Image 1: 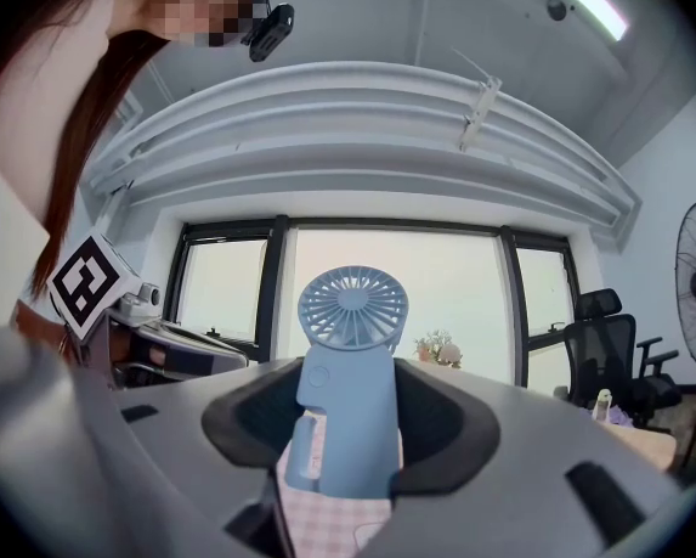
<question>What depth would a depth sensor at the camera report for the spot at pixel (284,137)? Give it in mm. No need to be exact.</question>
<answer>787 millimeters</answer>
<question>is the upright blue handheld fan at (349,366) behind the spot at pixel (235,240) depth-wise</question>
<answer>No</answer>
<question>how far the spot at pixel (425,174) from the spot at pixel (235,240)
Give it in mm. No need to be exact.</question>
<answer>1393 millimeters</answer>
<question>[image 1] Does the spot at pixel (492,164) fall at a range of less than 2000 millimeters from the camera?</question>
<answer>Yes</answer>
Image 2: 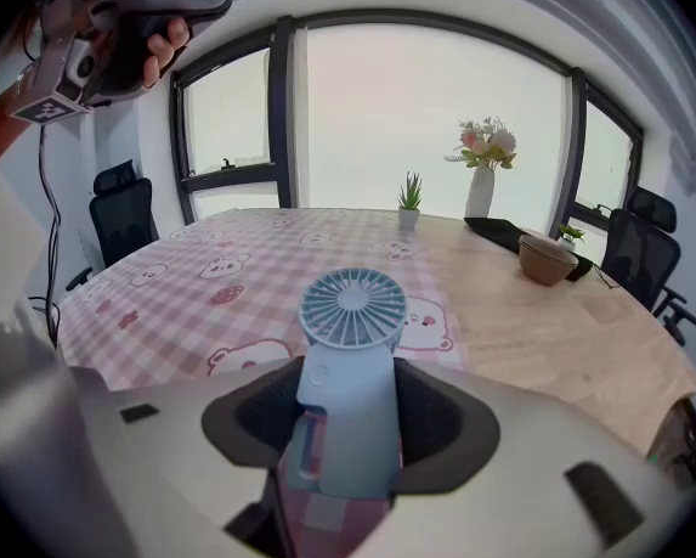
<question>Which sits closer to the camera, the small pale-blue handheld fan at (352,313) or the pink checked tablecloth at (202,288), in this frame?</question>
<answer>The small pale-blue handheld fan</answer>
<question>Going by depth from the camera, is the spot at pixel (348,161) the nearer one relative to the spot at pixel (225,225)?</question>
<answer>No</answer>
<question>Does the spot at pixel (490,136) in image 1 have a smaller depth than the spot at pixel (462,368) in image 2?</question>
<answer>No</answer>
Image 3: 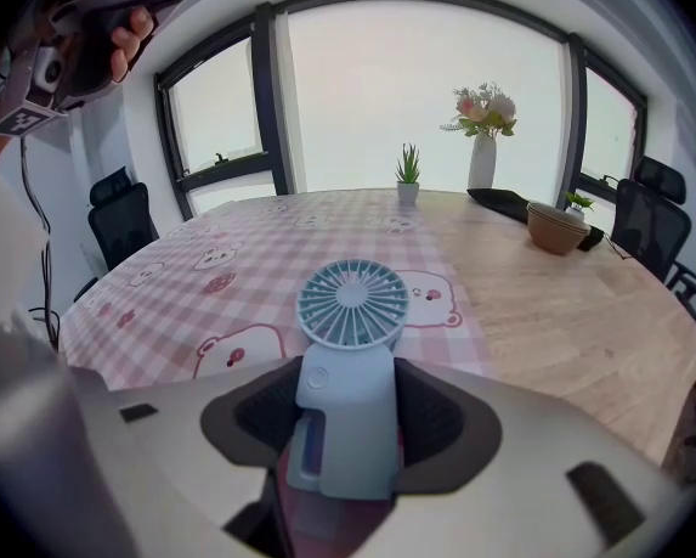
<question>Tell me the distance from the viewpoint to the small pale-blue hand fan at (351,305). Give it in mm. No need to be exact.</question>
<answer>114 millimeters</answer>
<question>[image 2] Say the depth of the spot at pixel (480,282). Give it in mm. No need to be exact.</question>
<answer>241 millimeters</answer>
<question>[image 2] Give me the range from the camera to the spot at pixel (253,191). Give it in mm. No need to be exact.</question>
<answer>1001 millimeters</answer>
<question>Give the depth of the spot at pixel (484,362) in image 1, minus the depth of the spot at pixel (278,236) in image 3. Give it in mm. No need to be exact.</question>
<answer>726 millimeters</answer>
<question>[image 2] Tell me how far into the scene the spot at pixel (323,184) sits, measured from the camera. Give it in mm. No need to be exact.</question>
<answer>976 millimeters</answer>
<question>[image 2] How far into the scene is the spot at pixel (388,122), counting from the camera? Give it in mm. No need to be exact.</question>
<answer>735 millimeters</answer>
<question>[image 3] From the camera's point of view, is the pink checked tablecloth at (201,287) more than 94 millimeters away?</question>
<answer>Yes</answer>
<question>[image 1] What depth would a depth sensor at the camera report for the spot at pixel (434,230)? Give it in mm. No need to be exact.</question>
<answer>1218 millimeters</answer>
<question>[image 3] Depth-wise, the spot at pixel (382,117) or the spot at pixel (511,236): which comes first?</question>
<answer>The spot at pixel (511,236)</answer>
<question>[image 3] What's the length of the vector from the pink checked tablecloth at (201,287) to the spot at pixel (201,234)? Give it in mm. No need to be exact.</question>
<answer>278 millimeters</answer>
